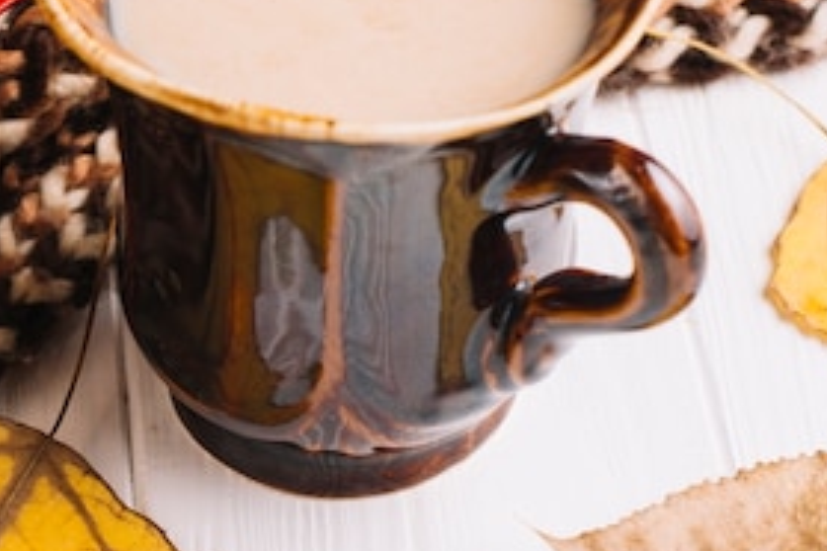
What width must the gripper clear to close on the mug handle? Use centimetres. Tell me briefly.
Answer: The width across the mug handle works out to 2.6 centimeters.
